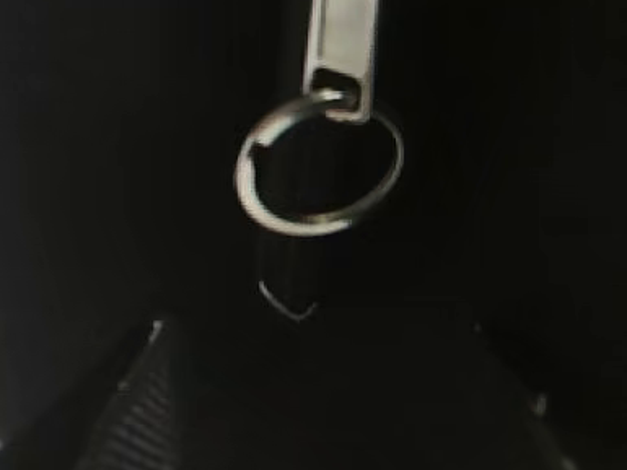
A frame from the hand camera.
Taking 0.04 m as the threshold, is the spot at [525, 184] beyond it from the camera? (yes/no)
yes
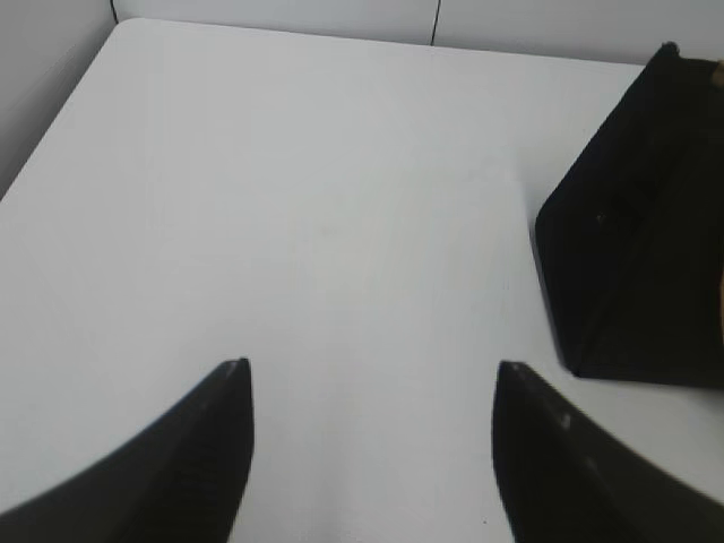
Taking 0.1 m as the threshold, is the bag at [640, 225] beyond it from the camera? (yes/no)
yes
